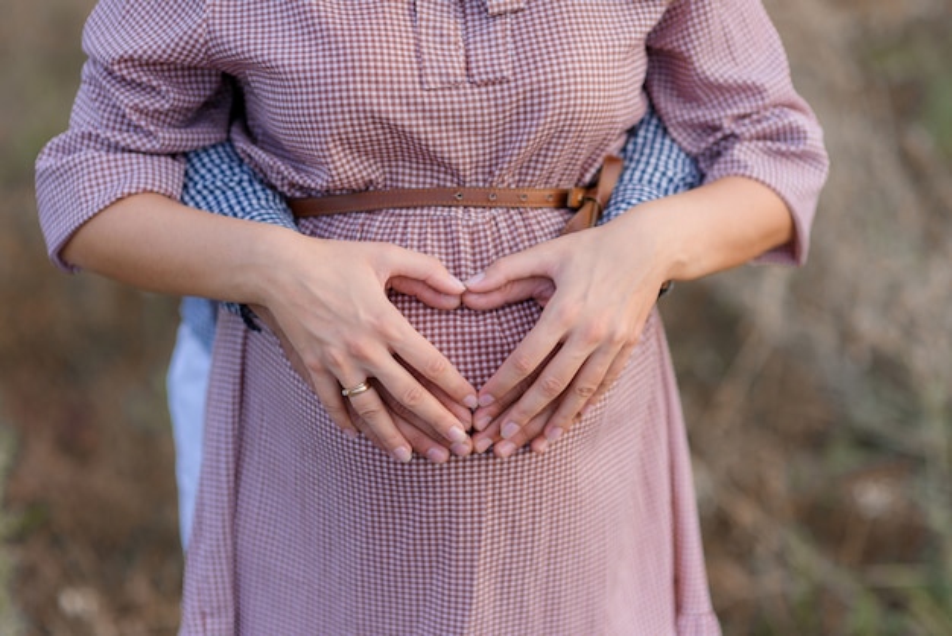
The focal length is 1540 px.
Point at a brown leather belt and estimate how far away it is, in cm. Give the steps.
Position in the image: (476, 197)
Edge pixels: (288, 203), (610, 193)
Size in the image = sqrt((610 - 288)^2 + (203 - 193)^2) = 322 px
Actual size ≈ 23.0 cm
Distance from the camera = focal length * actual size / size in the image = 1540 * 23.0 / 322 = 110.0 cm
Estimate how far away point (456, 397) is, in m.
1.030
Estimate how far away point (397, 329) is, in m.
1.010
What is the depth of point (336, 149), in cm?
105.2
